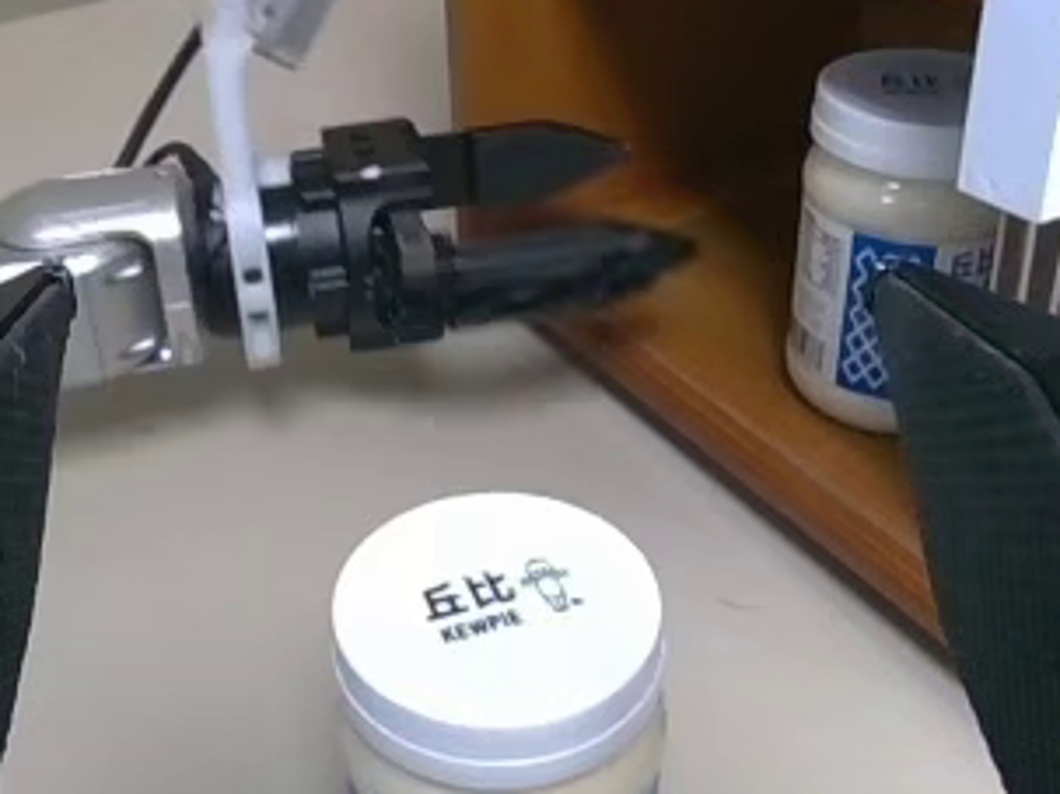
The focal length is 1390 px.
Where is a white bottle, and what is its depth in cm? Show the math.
Pixel: (498, 620)
Edges: (342, 712), (657, 705)
Size in pixels = sqrt((657 - 342)**2 + (712 - 705)**2) = 315 px
Actual size ~ 5.0 cm
Distance from the camera = focal length * actual size / size in pixels = 1390 * 5.0 / 315 = 22.1 cm
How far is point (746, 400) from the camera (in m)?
0.380
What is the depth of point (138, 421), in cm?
43.6
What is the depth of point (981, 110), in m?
0.241
